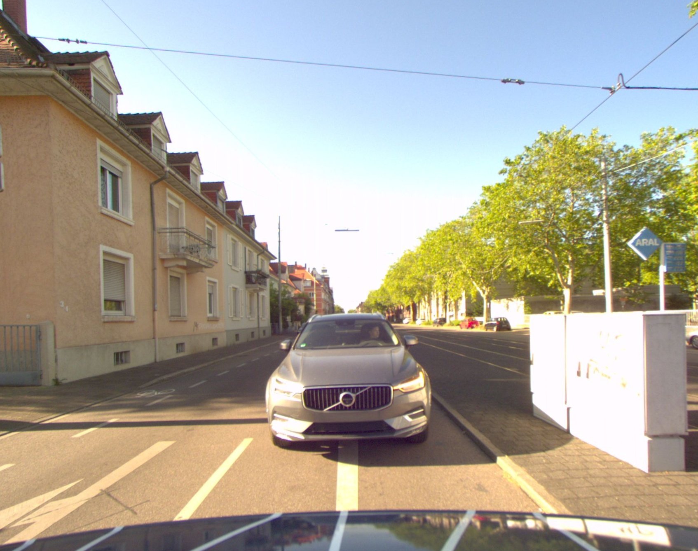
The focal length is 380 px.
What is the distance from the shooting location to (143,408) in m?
7.38

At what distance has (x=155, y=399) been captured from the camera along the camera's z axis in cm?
821

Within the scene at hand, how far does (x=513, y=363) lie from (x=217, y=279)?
15760 mm

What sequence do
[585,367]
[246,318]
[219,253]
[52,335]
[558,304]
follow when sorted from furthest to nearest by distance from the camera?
1. [558,304]
2. [246,318]
3. [219,253]
4. [52,335]
5. [585,367]

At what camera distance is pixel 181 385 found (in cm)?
1011

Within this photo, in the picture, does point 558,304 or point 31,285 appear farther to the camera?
point 558,304

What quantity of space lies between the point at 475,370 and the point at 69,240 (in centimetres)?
1155

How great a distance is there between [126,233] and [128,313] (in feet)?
8.66

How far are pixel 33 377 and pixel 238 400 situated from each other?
16.9 ft

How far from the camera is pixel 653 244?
79.6ft

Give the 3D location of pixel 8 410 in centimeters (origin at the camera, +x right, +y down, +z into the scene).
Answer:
(-668, 265, 698)

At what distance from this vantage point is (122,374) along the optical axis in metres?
11.4

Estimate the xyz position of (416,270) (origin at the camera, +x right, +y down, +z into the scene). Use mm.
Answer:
(13097, -580, 74767)

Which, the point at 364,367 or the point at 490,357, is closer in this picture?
the point at 364,367

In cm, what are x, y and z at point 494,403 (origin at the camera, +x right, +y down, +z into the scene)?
(259, 230, 651)

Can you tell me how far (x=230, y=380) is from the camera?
34.9 feet

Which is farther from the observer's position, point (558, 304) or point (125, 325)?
point (558, 304)

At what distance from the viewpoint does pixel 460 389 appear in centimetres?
774

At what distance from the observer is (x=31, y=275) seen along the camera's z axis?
30.2 ft

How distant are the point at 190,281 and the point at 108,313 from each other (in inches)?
222

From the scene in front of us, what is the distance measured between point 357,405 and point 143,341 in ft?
39.1

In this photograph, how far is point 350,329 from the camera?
5778mm

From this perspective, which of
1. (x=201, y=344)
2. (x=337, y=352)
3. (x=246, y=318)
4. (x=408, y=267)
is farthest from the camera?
(x=408, y=267)
